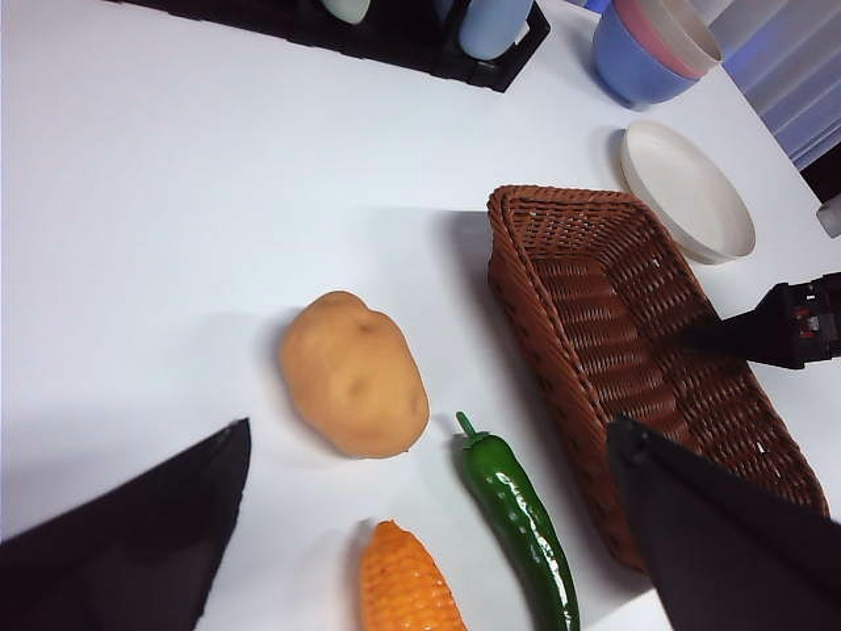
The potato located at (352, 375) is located 16.1 centimeters from the end effector's fingertips.
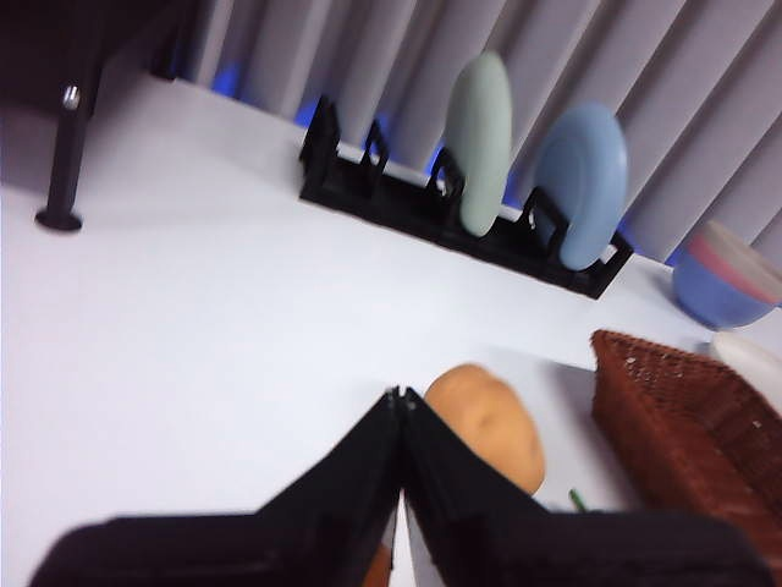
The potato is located 19.7 centimeters from the end effector's fingertips.
